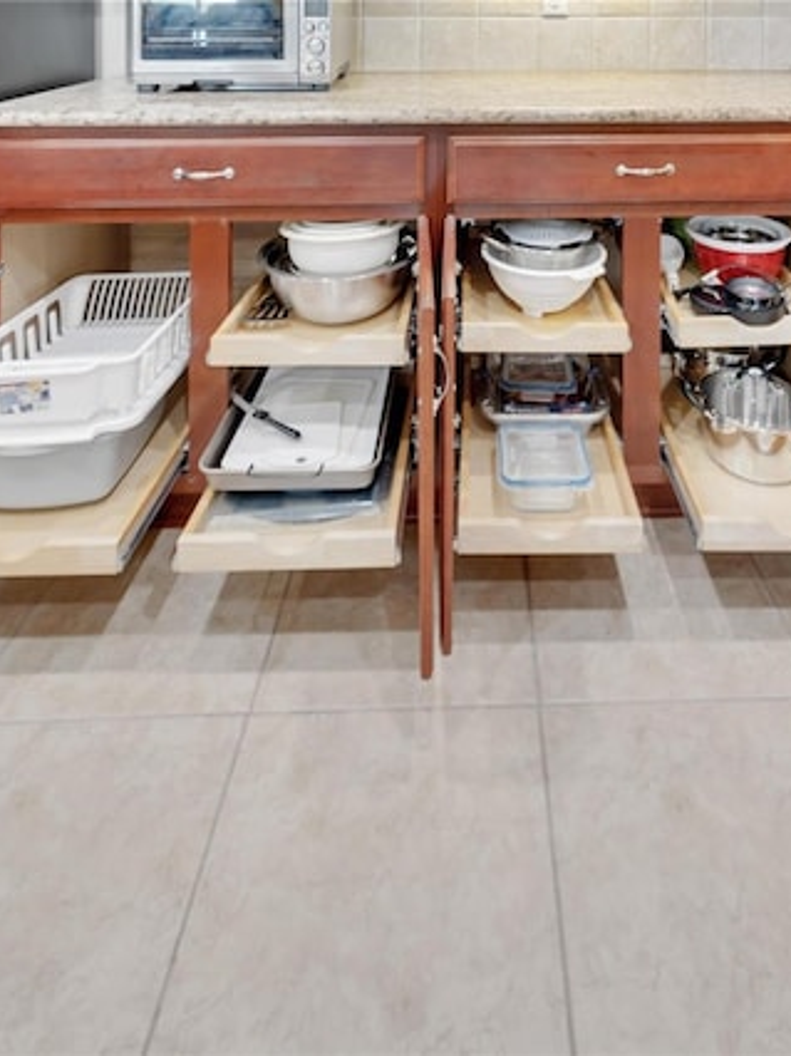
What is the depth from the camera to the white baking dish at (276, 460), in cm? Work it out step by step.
Edge pixels: (207, 447), (388, 447)
Physical size across the line of sight: about 33.9 cm
Size in the image = 388 - 207 = 181 px
Focal length: about 1110 px
Distance = focal length * physical size / size in the image = 1110 * 33.9 / 181 = 207.9 cm
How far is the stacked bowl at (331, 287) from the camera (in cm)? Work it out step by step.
Edge pixels: (260, 262), (415, 258)
Physical size across the line of sight: about 28.5 cm
Size in the image = sqrt((415 - 260)^2 + (262 - 258)^2) = 155 px
Distance = focal length * physical size / size in the image = 1110 * 28.5 / 155 = 204.1 cm
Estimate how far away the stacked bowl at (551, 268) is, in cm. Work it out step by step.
Edge pixels: (480, 256), (608, 256)
Physical size across the line of sight: about 23.5 cm
Size in the image = 608 - 480 = 128 px
Distance = focal length * physical size / size in the image = 1110 * 23.5 / 128 = 203.8 cm
